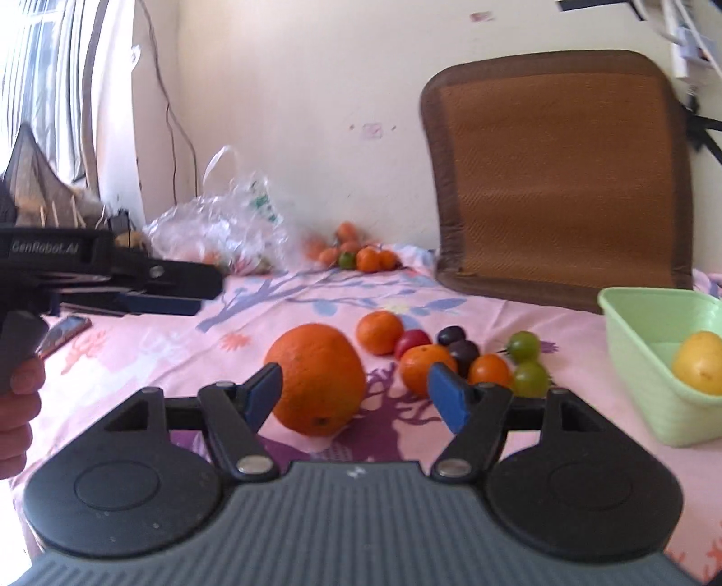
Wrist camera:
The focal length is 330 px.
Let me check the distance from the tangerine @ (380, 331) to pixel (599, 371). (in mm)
191 millimeters
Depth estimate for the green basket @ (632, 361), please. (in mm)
172 millimeters
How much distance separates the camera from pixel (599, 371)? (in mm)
215 millimeters
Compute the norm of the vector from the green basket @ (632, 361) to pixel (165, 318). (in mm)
482 millimeters
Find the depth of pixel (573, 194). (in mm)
361 millimeters
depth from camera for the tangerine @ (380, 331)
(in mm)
273 millimeters
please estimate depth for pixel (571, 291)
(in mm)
352 millimeters
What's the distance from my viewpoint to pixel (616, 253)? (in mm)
344 millimeters
